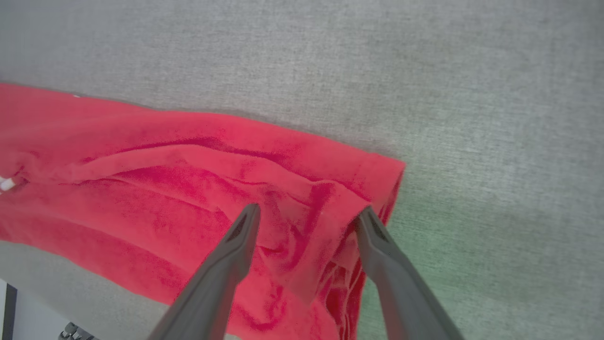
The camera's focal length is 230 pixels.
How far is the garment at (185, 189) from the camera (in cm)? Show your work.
Physical size ~ 13.0 cm
Endpoints: (158, 301), (205, 113)
Size in the image = sqrt((205 - 158)**2 + (301 - 113)**2) = 194 px
Depth = focal length * physical size / size in the image = 230 * 13.0 / 194 = 15.4 cm
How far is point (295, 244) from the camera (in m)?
0.12
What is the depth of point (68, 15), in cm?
20.2
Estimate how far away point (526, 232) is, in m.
0.11
